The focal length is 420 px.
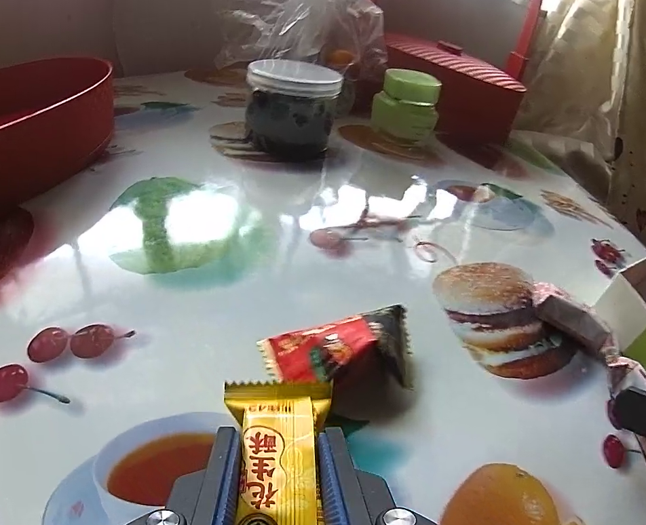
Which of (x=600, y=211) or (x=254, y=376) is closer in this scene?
(x=254, y=376)

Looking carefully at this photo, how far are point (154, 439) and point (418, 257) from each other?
0.173m

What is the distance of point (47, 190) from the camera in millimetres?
226

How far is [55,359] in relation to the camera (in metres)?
0.141

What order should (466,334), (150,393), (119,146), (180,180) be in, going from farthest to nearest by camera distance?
(119,146)
(180,180)
(466,334)
(150,393)

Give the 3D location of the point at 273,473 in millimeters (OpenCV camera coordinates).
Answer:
(-12, 54, 97)

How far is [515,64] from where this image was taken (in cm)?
49.4

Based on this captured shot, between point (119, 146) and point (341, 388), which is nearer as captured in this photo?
point (341, 388)

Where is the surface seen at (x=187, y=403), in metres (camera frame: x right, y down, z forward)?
(-0.050, 0.051, 0.141)

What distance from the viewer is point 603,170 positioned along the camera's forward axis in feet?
2.051

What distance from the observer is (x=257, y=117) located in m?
0.297

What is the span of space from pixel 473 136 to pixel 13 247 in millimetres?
446

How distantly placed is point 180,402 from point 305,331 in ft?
0.192

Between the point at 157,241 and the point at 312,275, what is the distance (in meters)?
0.083

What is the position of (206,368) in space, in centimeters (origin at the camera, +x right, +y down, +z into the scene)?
(-4.5, 4.1, 15.5)

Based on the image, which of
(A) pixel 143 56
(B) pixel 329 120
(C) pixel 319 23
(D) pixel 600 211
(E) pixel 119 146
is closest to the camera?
(E) pixel 119 146

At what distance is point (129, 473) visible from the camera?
115mm

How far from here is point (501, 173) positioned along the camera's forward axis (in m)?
0.380

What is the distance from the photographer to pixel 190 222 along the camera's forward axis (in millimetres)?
222

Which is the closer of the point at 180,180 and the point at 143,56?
the point at 180,180

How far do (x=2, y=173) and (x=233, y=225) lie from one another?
14.8 centimetres

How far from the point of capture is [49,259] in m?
0.182

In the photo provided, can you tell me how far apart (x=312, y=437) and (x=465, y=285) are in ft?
0.503
